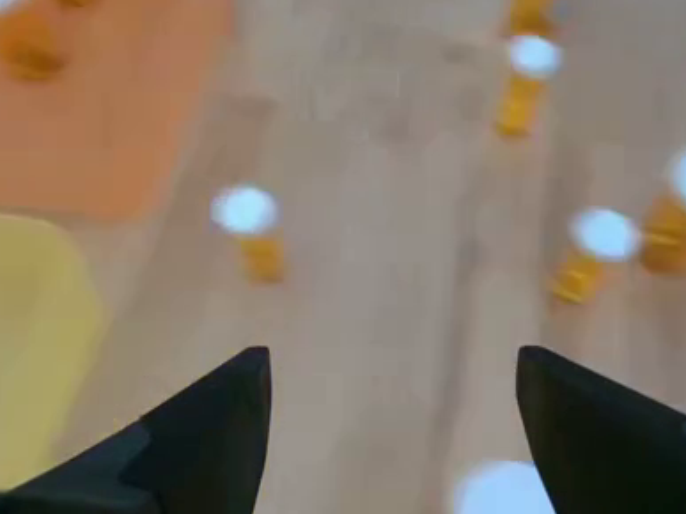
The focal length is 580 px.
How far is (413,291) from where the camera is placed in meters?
0.33

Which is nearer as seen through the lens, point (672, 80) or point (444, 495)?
point (444, 495)

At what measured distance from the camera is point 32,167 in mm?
381

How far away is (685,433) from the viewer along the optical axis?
0.07 meters

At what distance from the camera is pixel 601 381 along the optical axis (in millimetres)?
87

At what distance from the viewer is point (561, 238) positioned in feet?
1.13

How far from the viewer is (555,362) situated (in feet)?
0.32

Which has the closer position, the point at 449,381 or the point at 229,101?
the point at 449,381

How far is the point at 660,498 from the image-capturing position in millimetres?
65

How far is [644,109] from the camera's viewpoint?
1.275 feet

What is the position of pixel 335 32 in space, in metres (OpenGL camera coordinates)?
(-0.005, 0.166, -0.431)

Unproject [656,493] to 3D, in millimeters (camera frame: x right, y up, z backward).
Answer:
(37, -28, -66)

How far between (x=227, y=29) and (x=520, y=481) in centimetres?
37.1

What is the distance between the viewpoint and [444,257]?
340mm

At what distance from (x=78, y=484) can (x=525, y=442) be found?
269 millimetres

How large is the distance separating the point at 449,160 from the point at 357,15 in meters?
0.15

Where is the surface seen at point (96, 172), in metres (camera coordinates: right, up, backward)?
(-0.161, 0.055, -0.377)

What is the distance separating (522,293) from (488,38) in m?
0.20

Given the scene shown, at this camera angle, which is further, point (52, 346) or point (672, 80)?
point (672, 80)

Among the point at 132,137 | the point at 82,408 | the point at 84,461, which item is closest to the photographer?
the point at 84,461

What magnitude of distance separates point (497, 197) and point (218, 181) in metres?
0.18

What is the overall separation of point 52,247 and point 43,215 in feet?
0.27

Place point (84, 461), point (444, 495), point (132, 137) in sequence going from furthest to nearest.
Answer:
1. point (132, 137)
2. point (444, 495)
3. point (84, 461)
